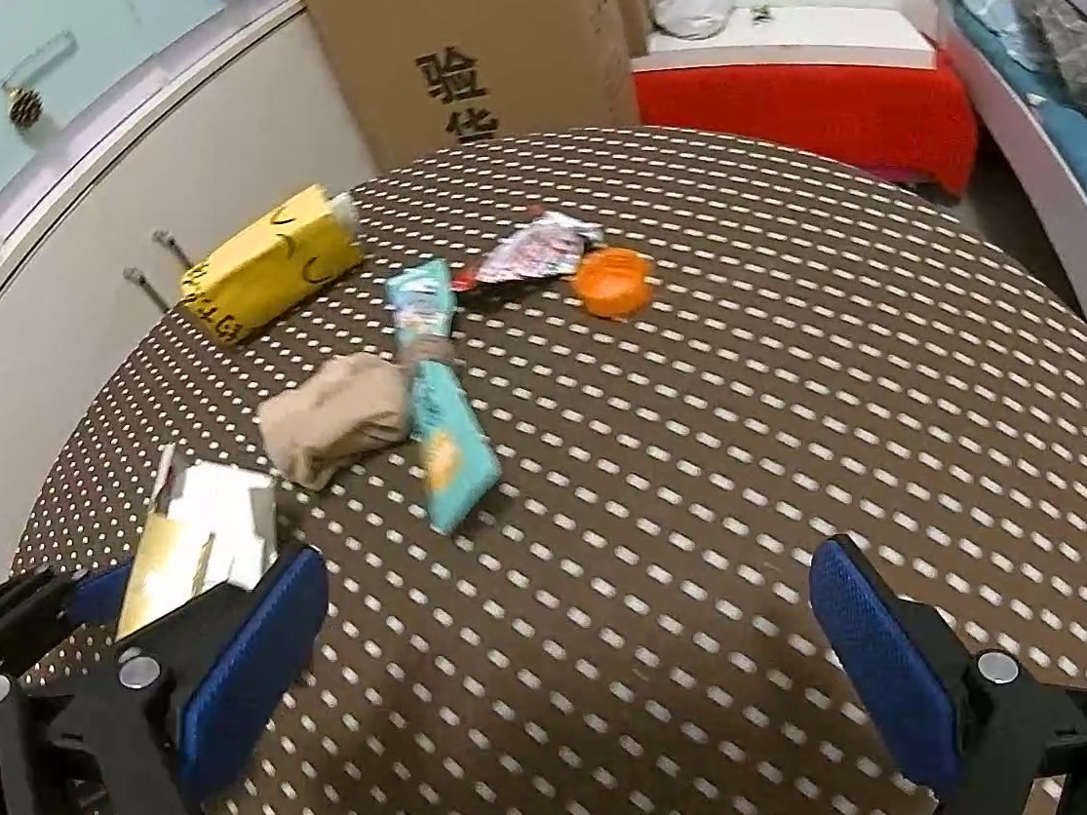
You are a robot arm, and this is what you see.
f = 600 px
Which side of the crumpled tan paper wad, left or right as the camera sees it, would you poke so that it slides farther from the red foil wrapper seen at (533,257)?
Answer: right
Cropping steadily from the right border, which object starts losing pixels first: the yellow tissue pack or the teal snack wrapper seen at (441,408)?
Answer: the teal snack wrapper
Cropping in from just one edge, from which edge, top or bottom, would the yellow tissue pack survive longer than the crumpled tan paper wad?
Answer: bottom
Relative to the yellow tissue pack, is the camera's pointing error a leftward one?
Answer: no
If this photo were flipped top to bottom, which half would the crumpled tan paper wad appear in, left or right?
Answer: left
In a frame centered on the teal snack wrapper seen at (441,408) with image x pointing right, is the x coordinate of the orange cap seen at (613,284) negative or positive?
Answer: positive
